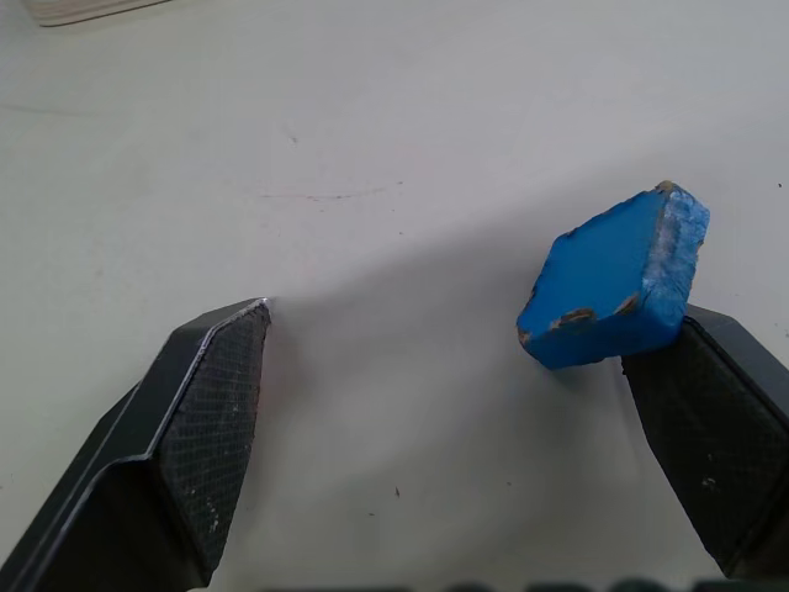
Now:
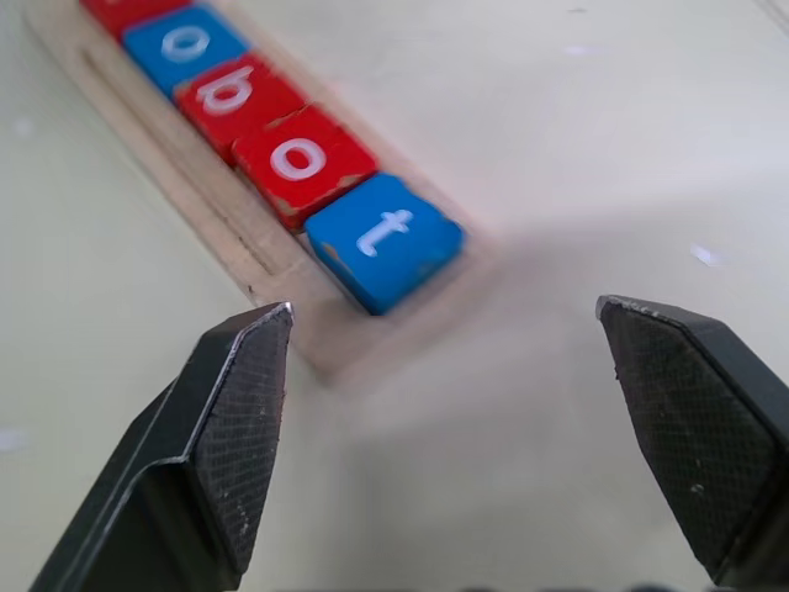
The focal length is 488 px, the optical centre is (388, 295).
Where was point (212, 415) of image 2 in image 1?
on the gripper
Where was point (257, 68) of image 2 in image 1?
out of view
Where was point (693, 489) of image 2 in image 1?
on the gripper
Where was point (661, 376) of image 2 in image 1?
on the gripper
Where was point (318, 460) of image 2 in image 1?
[159, 41]
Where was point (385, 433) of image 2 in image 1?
[211, 28]
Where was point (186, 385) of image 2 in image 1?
on the gripper
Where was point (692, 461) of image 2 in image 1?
on the gripper
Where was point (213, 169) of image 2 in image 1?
out of view
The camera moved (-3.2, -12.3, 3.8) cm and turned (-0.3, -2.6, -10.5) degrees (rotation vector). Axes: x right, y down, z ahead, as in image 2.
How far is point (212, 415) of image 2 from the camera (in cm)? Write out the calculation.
In image 1: it moves with the camera, so can't triangulate
Depth by eye ≈ 6.2 cm
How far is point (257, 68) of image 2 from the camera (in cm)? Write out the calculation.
In image 1: out of view, so can't triangulate
Depth by eye ≈ 14.8 cm
